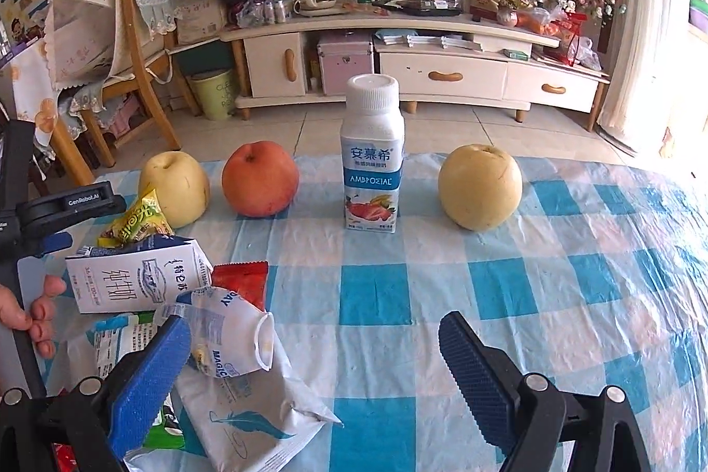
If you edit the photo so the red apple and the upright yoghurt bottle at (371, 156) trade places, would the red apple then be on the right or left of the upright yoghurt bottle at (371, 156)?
Right
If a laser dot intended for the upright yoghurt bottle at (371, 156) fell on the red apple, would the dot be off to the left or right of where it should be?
Left
